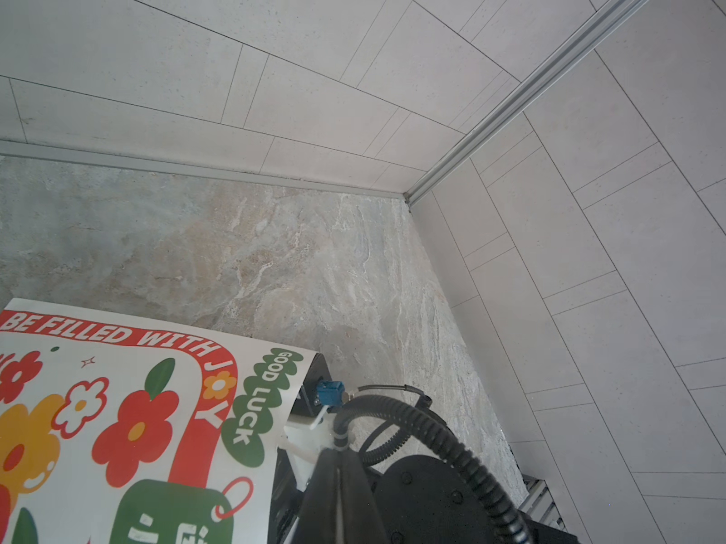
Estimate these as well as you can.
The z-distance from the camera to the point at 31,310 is 203 mm.
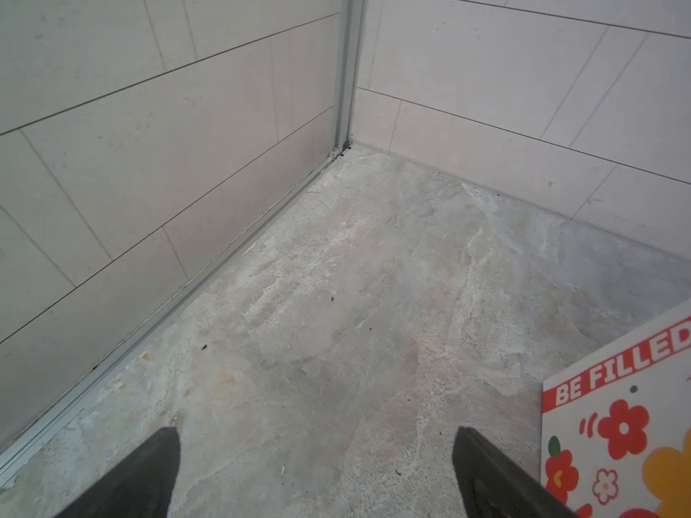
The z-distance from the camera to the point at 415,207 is 445 mm.
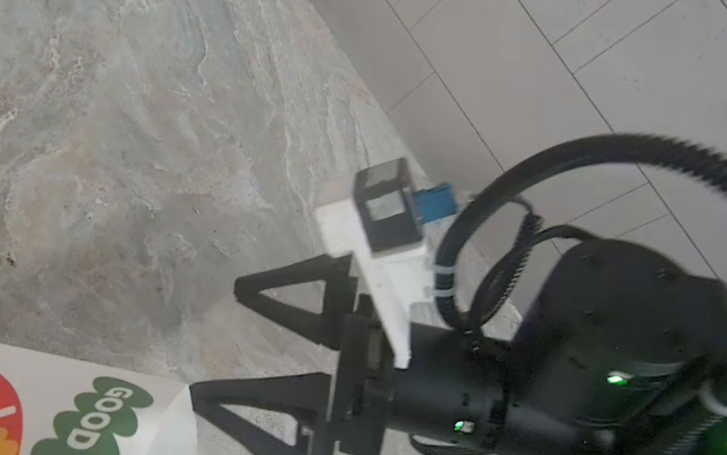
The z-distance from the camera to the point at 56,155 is 450 mm.
